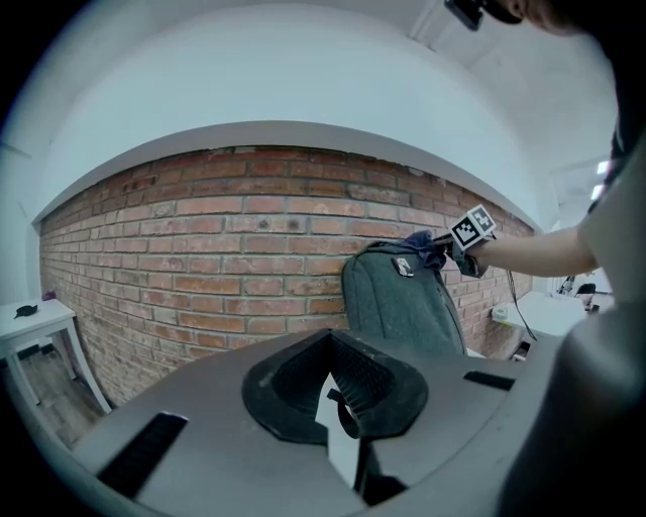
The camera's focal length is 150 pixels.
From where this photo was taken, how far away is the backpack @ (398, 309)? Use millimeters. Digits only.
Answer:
264
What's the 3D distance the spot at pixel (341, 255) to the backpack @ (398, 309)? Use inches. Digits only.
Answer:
9
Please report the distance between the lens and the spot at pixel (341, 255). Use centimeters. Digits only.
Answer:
44
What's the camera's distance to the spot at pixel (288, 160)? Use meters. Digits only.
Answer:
0.41
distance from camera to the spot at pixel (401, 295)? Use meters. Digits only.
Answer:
0.29
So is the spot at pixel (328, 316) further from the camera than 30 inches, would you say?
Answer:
No
